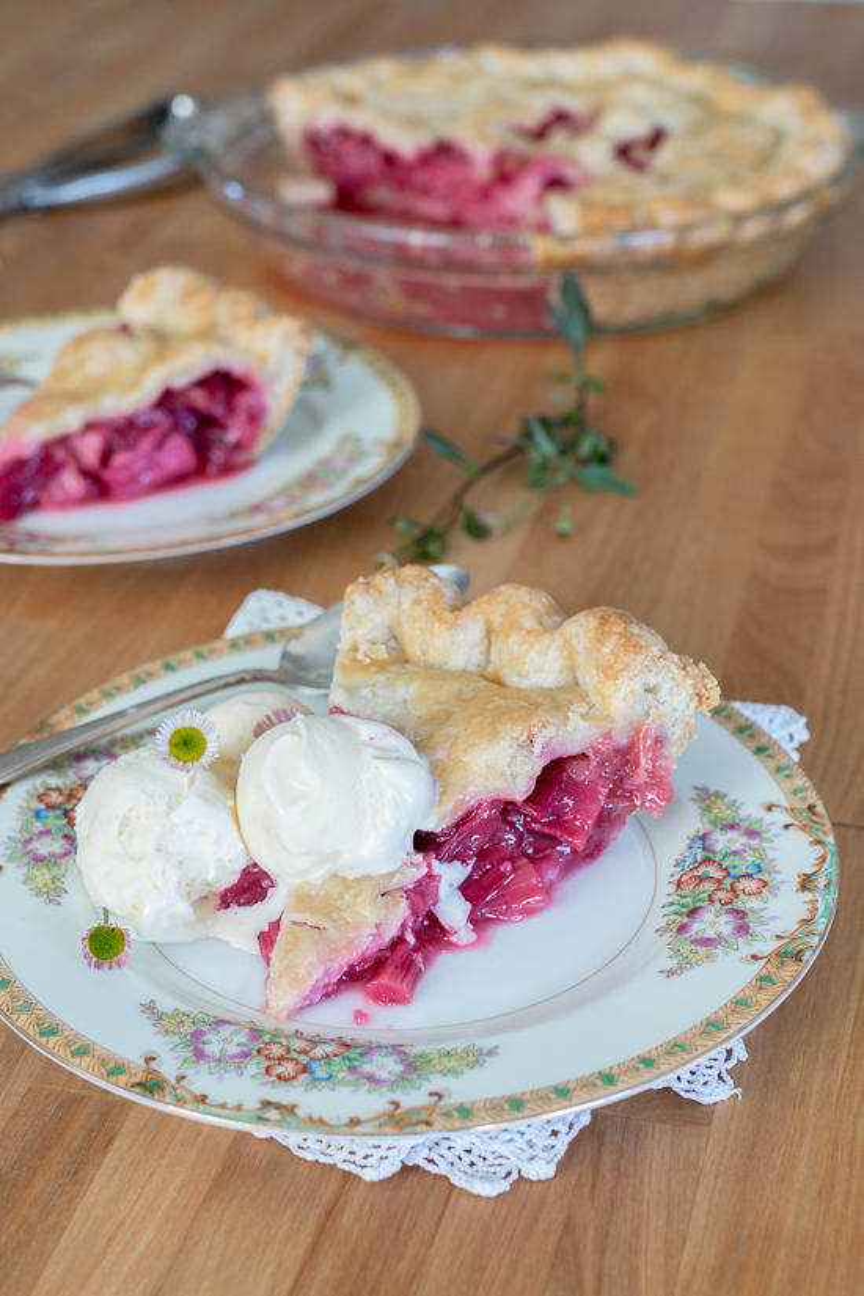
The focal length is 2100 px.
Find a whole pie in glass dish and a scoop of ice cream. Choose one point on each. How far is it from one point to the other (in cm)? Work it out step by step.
Whole pie in glass dish: pixel (527, 181), depth ≈ 86.1 cm
Scoop of ice cream: pixel (332, 798), depth ≈ 45.3 cm
Offset in the image plane ≈ 23.1 cm
Depth offset = 86.1 − 45.3 = 40.8 cm
Distance = √(offset in the image plane² + depth offset²) = √(23.1² + 40.8²) = 46.9 cm
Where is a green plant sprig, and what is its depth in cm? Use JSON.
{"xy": [533, 445], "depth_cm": 67.1}
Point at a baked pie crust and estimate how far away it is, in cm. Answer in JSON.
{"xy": [556, 139], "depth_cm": 87.8}
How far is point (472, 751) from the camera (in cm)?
47.3
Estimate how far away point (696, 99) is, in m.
0.896
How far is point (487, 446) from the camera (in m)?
0.700
